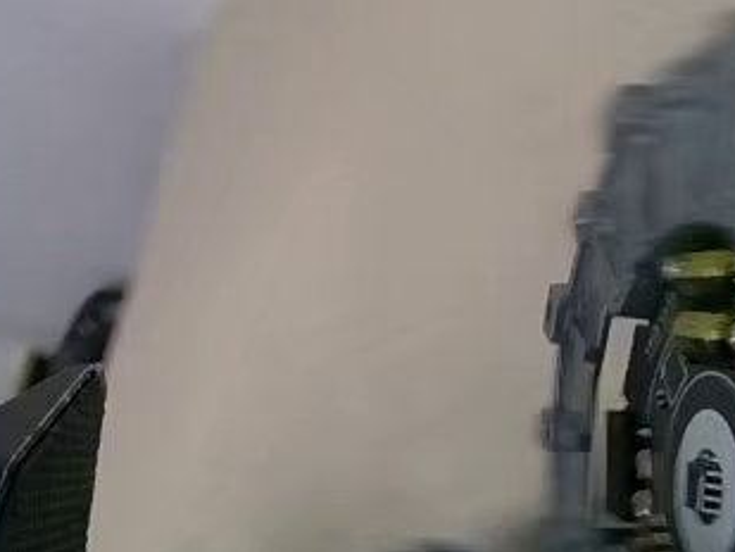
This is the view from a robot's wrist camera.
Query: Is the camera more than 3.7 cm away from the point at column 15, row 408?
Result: yes
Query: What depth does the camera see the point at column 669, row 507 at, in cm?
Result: In this image, the depth of the point at column 669, row 507 is roughly 11.0 cm.
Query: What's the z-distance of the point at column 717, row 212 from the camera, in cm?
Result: From the viewpoint of this photo, the point at column 717, row 212 is 10.2 cm away.
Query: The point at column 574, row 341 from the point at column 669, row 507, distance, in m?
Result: The distance separating the point at column 574, row 341 and the point at column 669, row 507 is roughly 0.033 m.
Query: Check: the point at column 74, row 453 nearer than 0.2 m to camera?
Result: yes
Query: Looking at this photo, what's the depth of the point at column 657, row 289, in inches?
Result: The point at column 657, row 289 has a depth from the camera of 4.5 in.
